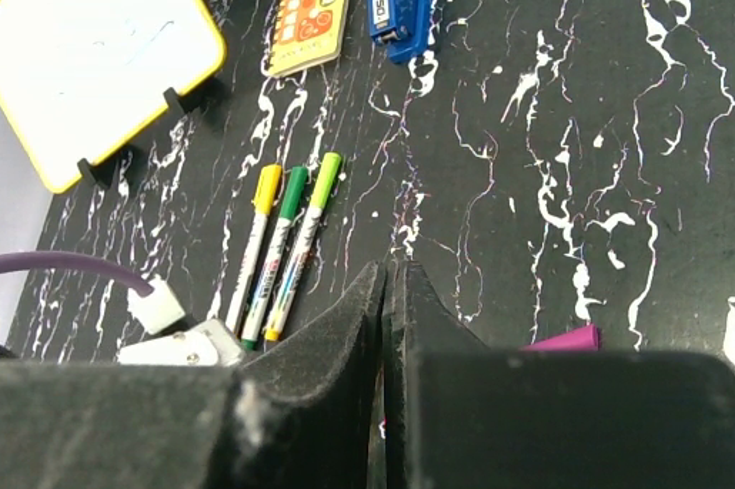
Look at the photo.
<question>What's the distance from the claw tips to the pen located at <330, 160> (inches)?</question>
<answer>around 10.9 in</answer>
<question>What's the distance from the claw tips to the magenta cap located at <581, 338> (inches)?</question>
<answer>around 6.1 in</answer>
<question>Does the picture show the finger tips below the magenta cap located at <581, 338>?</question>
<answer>no</answer>
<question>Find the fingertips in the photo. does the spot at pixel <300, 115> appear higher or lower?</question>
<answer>higher</answer>
